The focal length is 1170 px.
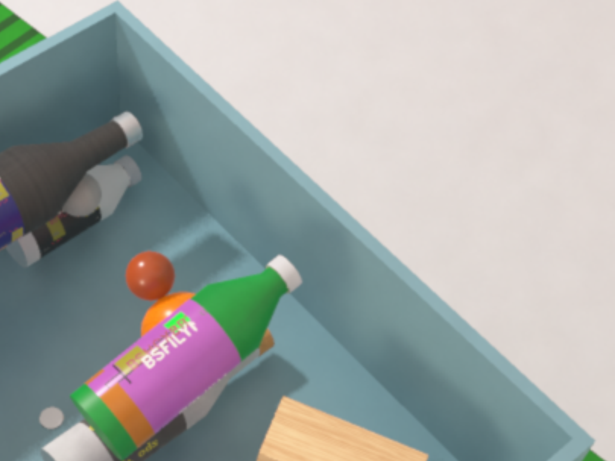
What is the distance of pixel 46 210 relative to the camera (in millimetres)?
1036

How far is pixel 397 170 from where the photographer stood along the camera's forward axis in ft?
6.836

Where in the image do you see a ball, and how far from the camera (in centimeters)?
(151, 275), 98.4 centimeters

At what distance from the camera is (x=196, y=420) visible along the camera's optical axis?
3.390 feet

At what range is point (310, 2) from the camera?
2.310 m

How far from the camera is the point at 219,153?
111.1 centimetres

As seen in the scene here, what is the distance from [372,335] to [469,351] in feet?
0.442

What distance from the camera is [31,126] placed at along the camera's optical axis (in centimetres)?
114.7

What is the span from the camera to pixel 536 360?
1.885 metres

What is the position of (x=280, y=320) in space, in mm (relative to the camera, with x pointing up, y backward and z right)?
(-87, -1135, -26)

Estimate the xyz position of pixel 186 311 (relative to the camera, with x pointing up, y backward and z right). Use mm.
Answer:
(-64, -925, -96)

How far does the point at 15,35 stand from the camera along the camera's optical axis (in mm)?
1326
